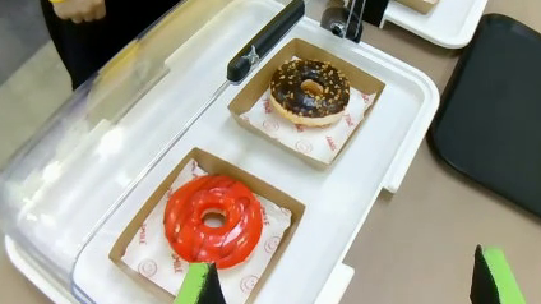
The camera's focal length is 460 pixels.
Q: Quick check: the chocolate donut at pixel (309, 91) wider than 5 centimeters?
A: Yes.
Q: Find the distance between the chocolate donut at pixel (309, 91) and the red-glazed donut at pixel (227, 244).
A: Roughly 20.7 centimeters.
Q: Which sits closer to the camera, the black tray or the red-glazed donut at pixel (227, 244), in this frame?
A: The red-glazed donut.
